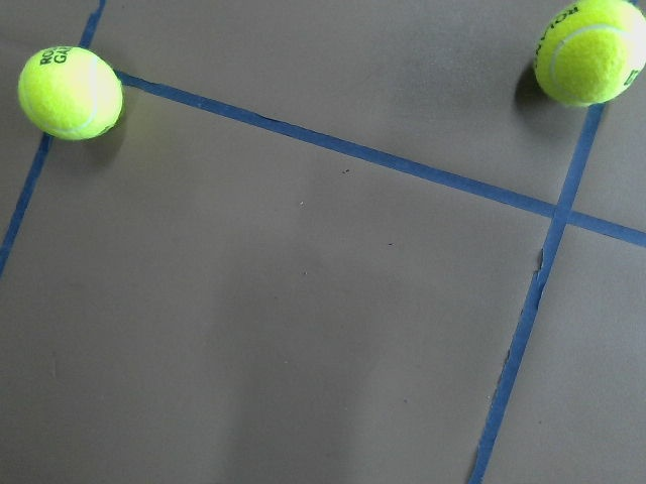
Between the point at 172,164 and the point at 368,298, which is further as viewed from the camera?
the point at 172,164

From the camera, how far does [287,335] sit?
0.35 m

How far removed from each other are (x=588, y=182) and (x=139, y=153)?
1.129ft

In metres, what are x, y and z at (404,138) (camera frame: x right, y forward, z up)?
(0.061, 0.355, 0.078)

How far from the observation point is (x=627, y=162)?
33.8 centimetres

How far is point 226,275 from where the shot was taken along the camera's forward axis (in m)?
0.36

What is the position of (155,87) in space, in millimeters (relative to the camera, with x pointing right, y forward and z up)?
(-137, 379, 125)

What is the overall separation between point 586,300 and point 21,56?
49.1 centimetres

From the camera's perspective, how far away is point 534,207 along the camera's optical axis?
34.2 centimetres

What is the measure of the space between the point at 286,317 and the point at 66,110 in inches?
8.44

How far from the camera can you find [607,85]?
0.29 meters

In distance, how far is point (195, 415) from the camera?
14.00 inches

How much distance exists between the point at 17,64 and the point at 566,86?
43.1 cm

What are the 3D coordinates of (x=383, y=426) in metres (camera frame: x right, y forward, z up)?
(0.043, 0.341, -0.136)

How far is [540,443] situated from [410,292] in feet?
0.45

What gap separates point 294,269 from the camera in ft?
1.17

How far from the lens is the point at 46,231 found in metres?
0.38

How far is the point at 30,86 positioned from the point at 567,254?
396mm

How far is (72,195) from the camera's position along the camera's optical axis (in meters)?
0.38
